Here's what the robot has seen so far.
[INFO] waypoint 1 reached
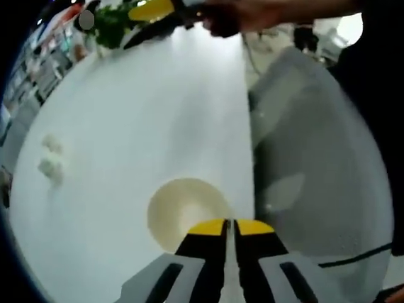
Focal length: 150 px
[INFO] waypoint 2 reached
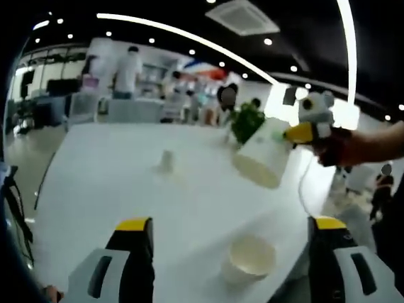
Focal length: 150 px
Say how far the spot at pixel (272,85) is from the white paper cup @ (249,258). 250.8 in or so.
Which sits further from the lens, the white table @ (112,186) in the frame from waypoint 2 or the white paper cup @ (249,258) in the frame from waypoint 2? The farther one is the white table.
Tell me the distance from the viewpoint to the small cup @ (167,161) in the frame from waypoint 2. Around 20.3 in.
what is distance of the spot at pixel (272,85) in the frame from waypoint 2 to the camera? Roughly 204.1 in from the viewpoint.
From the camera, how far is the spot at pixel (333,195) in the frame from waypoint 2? Approximately 81.0 in.
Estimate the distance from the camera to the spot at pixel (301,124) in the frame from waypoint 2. Close to 6.8 in.
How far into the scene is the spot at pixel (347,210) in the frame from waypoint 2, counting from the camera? It's 9.8 in away.
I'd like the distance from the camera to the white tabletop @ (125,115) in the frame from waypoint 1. I'd say 12.4 in.
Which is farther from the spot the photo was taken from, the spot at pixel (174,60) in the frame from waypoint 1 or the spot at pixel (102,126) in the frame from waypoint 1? The spot at pixel (174,60) in the frame from waypoint 1 is more distant.
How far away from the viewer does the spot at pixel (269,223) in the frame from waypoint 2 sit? 14.0 in from the camera.
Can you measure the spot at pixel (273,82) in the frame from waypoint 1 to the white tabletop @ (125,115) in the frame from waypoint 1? Just about 13.4 in.
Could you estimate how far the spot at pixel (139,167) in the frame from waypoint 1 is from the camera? 9.6 in.
